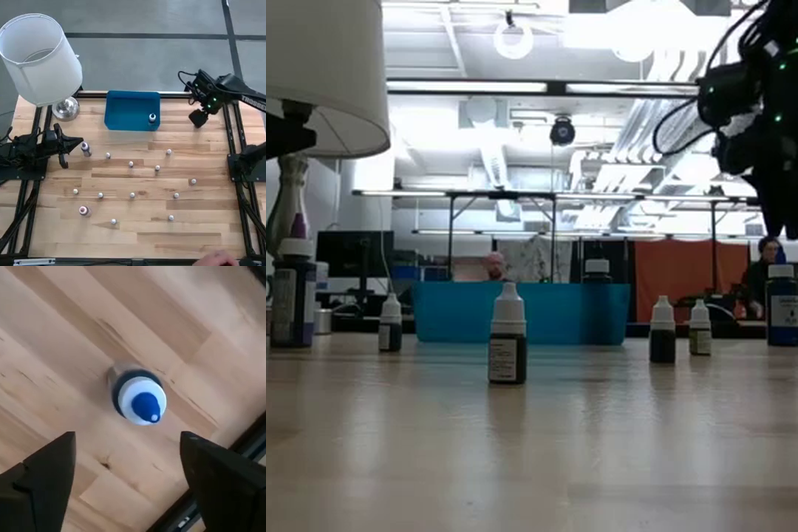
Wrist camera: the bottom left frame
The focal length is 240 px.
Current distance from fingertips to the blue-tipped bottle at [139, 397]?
Estimated at 1.3 inches.
